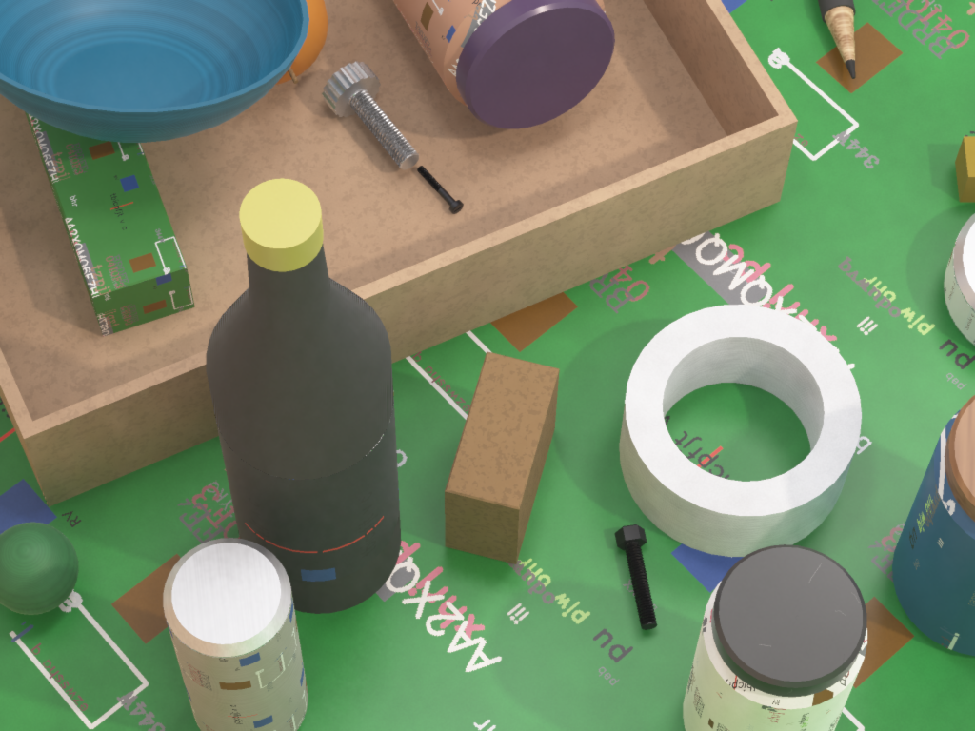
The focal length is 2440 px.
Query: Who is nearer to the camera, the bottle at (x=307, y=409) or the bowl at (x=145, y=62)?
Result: the bottle
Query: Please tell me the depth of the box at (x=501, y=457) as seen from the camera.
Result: approx. 1.112 m
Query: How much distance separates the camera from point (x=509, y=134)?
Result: approx. 1.267 m
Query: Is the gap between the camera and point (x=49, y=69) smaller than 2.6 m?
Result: yep
